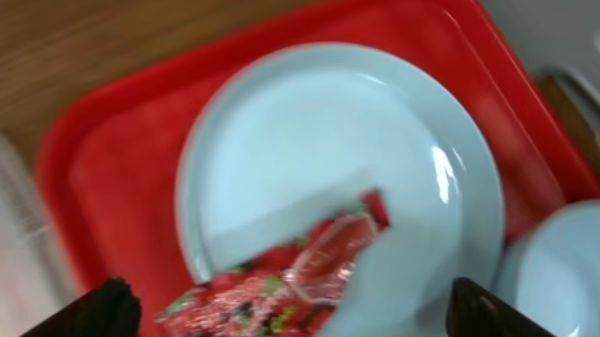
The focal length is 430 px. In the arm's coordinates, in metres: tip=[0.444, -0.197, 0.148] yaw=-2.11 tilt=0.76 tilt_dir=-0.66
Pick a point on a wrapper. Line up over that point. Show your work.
Wrapper: at (280, 285)
Spot straight below the gripper: (260, 286)
Error right in the picture ~ 0.010 m
Error up in the picture ~ 0.000 m
Picture right, in the arm's axes = (cos(yaw), sin(yaw)) = (cos(-2.11), sin(-2.11)) = (-0.513, -0.858)
Picture up, in the arm's axes = (-sin(yaw), cos(yaw)) = (0.858, -0.513)
Move = error right * picture right + error up * picture up = 0.010 * (-0.513, -0.858) + 0.000 * (0.858, -0.513) = (-0.005, -0.009) m
Goal = tip + move = (0.444, -0.197) + (-0.005, -0.009) = (0.439, -0.206) m
Length of the move = sqrt((-0.005)**2 + (-0.009)**2) = 0.010 m
Lined up to begin with (within 0.02 m)? 0.010 < 0.02, so yes
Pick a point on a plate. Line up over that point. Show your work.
Plate: at (319, 145)
Spot straight below the gripper: (260, 286)
Error right in the picture ~ 0.034 m
Error up in the picture ~ 0.081 m
Picture right, in the arm's axes = (cos(yaw), sin(yaw)) = (cos(-2.11), sin(-2.11)) = (-0.513, -0.858)
Picture up, in the arm's axes = (-sin(yaw), cos(yaw)) = (0.858, -0.513)
Move = error right * picture right + error up * picture up = 0.034 * (-0.513, -0.858) + 0.081 * (0.858, -0.513) = (0.052, -0.071) m
Goal = tip + move = (0.444, -0.197) + (0.052, -0.071) = (0.496, -0.268) m
Length of the move = sqrt(0.052**2 + (-0.071)**2) = 0.088 m
Lined up to begin with (within 0.02 m)? 0.088 >= 0.02, so no
